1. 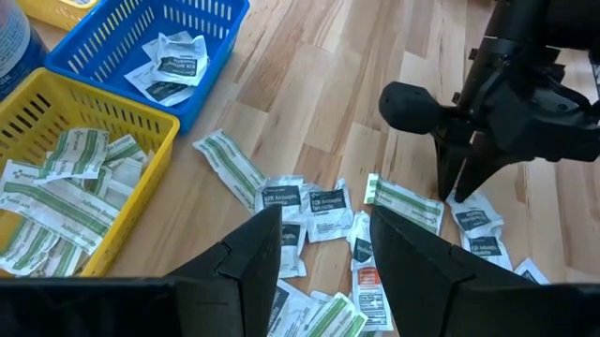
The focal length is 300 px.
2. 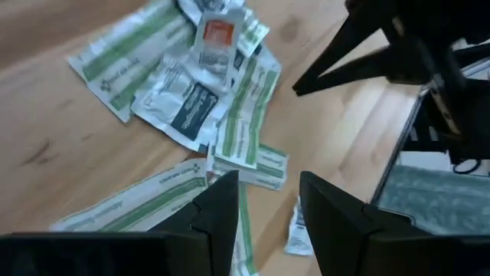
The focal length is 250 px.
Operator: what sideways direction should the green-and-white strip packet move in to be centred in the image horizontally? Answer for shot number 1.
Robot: left
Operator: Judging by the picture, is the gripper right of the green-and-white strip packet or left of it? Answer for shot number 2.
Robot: right
